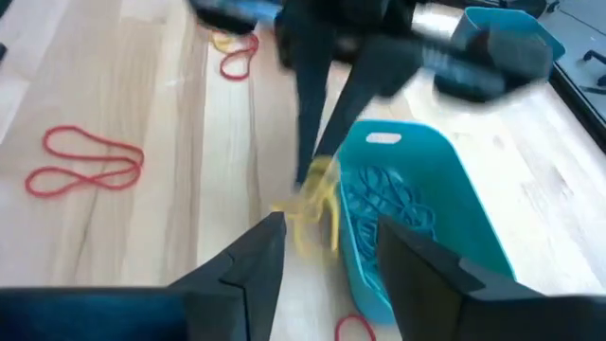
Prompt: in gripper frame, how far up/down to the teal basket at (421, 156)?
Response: down by 0.028 meters

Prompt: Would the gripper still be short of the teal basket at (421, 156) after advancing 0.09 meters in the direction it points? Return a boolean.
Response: true

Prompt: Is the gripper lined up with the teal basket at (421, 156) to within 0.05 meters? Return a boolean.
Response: false

